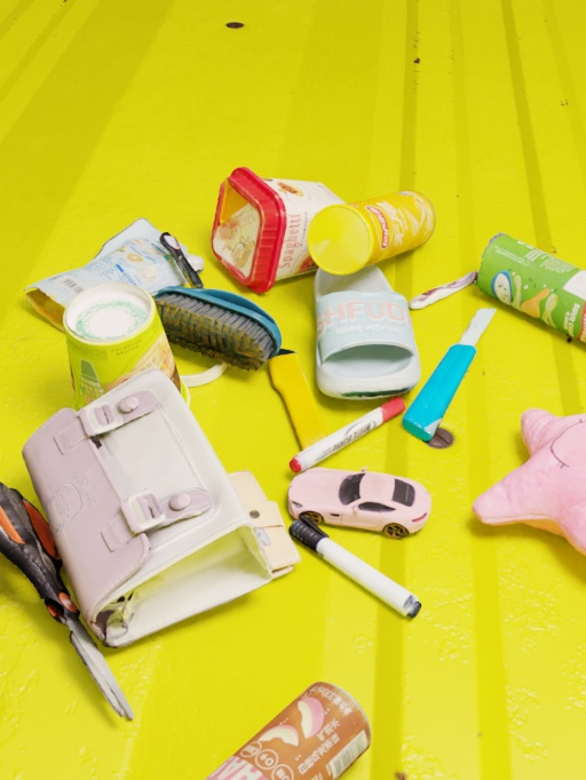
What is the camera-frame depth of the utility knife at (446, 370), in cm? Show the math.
Edges: (481, 309), (415, 436)
Physical size parallel to the image plane: about 14.4 cm
Size in pixels = sqrt((481 - 415)^2 + (436 - 309)^2) = 143 px
Focal length: about 1050 px
Depth = focal length * physical size / size in pixels = 1050 * 14.4 / 143 = 105.7 cm
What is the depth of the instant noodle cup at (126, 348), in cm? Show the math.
Edges: (99, 284), (116, 387)
Physical size parallel to the image plane: about 9.4 cm
Size in pixels = sqrt((116 - 99)^2 + (387 - 284)^2) = 104 px
Depth = focal length * physical size / size in pixels = 1050 * 9.4 / 104 = 94.9 cm
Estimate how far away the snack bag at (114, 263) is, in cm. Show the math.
Edges: (49, 321), (178, 242)
Physical size parallel to the image plane: about 16.4 cm
Size in pixels = sqrt((178 - 49)^2 + (321 - 242)^2) = 151 px
Depth = focal length * physical size / size in pixels = 1050 * 16.4 / 151 = 114.0 cm
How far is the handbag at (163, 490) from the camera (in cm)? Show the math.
Edges: (94, 400), (187, 618)
Physical size parallel to the image plane: about 18.8 cm
Size in pixels = sqrt((187 - 94)^2 + (618 - 400)^2) = 237 px
Depth = focal length * physical size / size in pixels = 1050 * 18.8 / 237 = 83.3 cm
